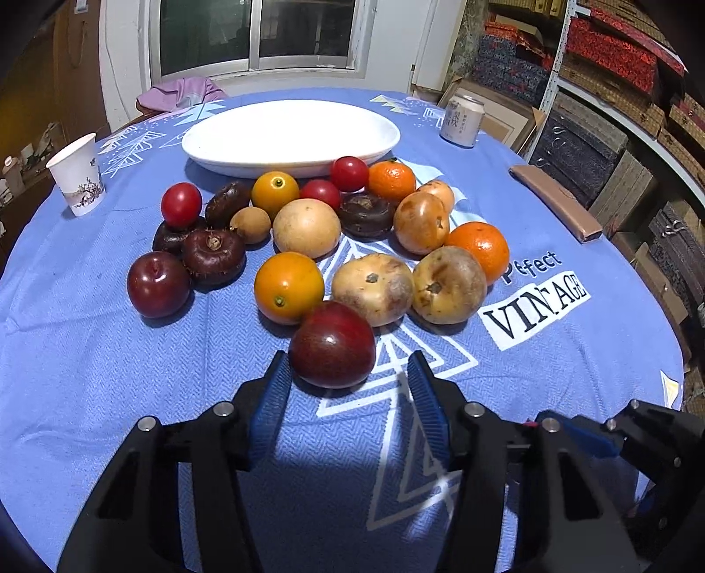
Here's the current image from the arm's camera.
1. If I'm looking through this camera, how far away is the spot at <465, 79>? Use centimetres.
approximately 109.9 centimetres
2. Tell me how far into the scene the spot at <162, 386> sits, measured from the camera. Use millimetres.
approximately 113 millimetres
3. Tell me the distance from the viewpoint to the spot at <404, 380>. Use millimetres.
approximately 134 millimetres
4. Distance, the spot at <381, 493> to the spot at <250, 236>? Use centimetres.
approximately 16.8 centimetres
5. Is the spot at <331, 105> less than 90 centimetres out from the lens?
yes
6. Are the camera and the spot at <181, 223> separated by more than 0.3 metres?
no
